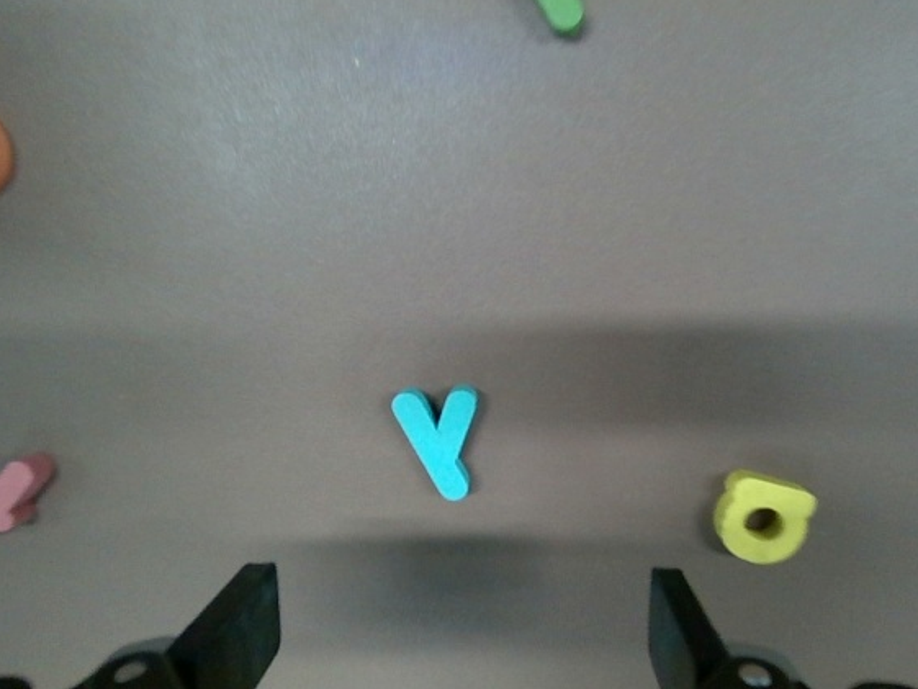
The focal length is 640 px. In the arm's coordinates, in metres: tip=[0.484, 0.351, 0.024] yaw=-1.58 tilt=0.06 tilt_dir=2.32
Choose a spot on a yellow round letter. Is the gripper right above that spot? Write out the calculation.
Yellow round letter: pixel (763, 516)
Where the gripper would land: (479, 533)
Offset right in the picture ≈ 0.086 m
Offset up in the picture ≈ 0.005 m
Picture right, in the arm's axes = (cos(yaw), sin(yaw)) = (cos(-1.58), sin(-1.58)) = (-0.009, -1.000)
Picture up, in the arm's axes = (-sin(yaw), cos(yaw)) = (1.000, -0.009)
Move = offset right × picture right + offset up × picture up = 0.086 × (-0.009, -1.000) + 0.005 × (1.000, -0.009) = (0.004, -0.086) m
Target = tip + move = (0.484, 0.351) + (0.004, -0.086) = (0.488, 0.265) m
Distance to move = √(0.004² + (-0.086)²) = 0.086 m
Lined up (within 0.02 m)? 0.086 ≥ 0.02, so no
